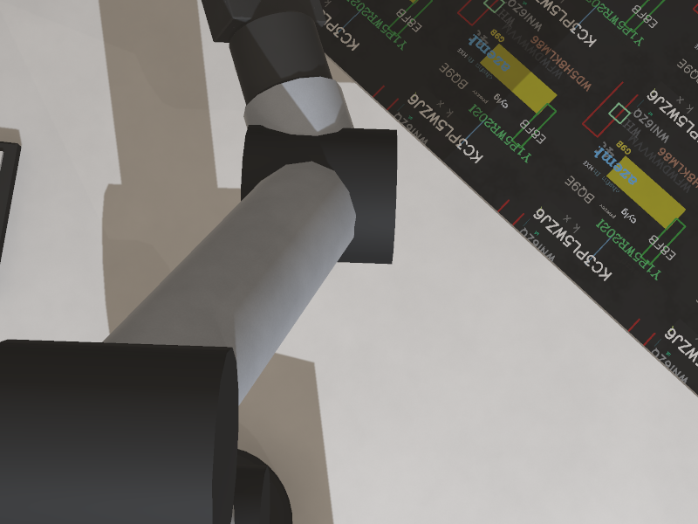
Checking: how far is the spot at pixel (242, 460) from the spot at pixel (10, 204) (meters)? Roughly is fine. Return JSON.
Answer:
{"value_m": 0.29}
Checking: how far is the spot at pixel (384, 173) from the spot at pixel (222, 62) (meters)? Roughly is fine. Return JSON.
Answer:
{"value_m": 0.29}
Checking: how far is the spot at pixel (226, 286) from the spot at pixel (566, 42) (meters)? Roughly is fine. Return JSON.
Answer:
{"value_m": 1.34}
